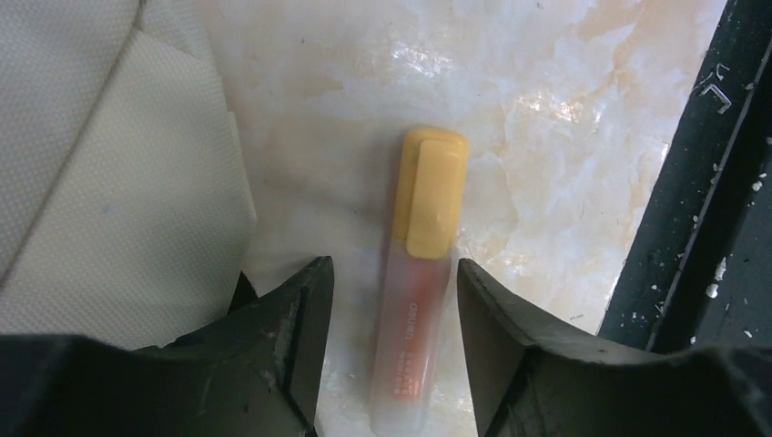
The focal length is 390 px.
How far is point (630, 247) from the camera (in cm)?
16.1
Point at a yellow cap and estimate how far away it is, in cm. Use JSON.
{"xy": [433, 196], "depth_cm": 14.0}
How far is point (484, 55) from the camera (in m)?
0.147
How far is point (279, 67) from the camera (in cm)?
14.3
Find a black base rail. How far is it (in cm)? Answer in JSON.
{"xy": [710, 182], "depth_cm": 17.1}
